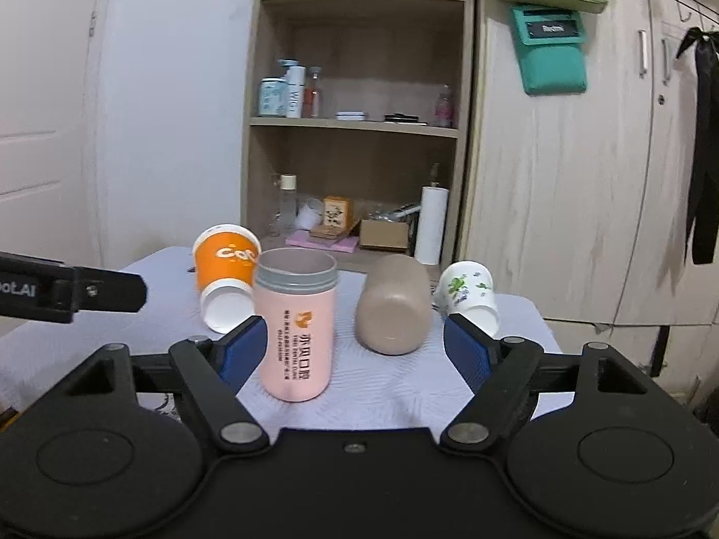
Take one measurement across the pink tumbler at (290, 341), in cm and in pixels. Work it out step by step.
Real span ≈ 12.1 cm
Edge pixels: (287, 400), (297, 247)
Span in pixels = √((297 − 287)² + (400 − 247)²) = 153 px
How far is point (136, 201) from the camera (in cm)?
135.0
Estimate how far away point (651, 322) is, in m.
0.692
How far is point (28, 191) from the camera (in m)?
0.976
